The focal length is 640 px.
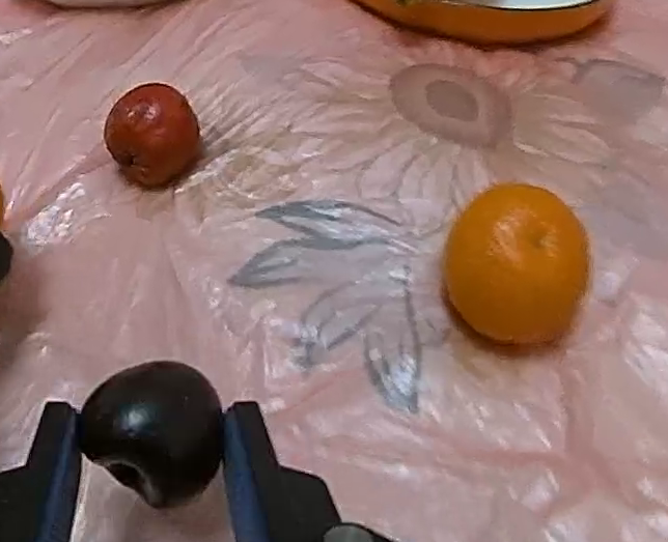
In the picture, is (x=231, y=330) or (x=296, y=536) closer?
(x=296, y=536)

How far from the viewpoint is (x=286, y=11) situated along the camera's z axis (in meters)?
0.285

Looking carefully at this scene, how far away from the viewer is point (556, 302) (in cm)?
16.7

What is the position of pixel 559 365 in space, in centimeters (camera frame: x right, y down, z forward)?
(6.6, 2.6, 17.5)

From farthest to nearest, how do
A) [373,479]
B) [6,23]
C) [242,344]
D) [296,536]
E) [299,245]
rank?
[6,23]
[299,245]
[242,344]
[373,479]
[296,536]

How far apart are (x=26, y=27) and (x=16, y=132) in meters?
0.101

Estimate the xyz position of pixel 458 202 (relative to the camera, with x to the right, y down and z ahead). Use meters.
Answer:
(0.043, -0.022, 0.213)

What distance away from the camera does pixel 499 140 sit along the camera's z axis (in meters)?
0.232

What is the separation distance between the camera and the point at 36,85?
24.9 centimetres

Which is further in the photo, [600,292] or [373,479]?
[600,292]

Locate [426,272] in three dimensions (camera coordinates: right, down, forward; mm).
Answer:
(29, 0, 196)

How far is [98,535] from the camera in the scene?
141 mm

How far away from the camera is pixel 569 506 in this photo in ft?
0.487

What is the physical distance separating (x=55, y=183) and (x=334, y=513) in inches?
6.76

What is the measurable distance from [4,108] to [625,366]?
0.253 meters

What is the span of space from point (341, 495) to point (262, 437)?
55mm

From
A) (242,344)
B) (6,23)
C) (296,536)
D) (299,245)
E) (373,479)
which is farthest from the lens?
(6,23)

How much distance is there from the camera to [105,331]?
0.180 metres

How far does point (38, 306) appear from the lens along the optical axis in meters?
0.183

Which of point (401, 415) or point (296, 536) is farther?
point (401, 415)

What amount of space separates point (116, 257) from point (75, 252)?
0.014 meters

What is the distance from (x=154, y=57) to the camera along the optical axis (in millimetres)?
262

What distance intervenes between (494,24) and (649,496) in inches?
8.00
